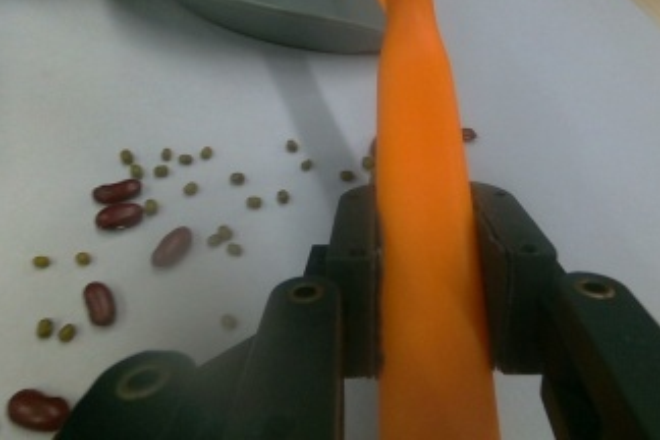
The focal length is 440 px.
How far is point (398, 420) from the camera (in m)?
0.07
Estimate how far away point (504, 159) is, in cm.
20.5
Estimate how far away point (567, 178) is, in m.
0.20
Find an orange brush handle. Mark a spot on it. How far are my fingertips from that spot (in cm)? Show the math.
Where the fingertips would meet: pixel (417, 220), depth ≈ 11.2 cm
Orange brush handle: pixel (438, 404), depth ≈ 7.2 cm
Ahead = object depth - fingertip depth = 7.2 - 11.2 = -4.0 cm
Right of the fingertips ≈ 0.0 cm
Down from the fingertips ≈ 2.8 cm
Distance = sqrt(ahead^2 + right^2 + down^2) = sqrt((-4.0)^2 + 0.0^2 + 2.8^2) = 4.9 cm
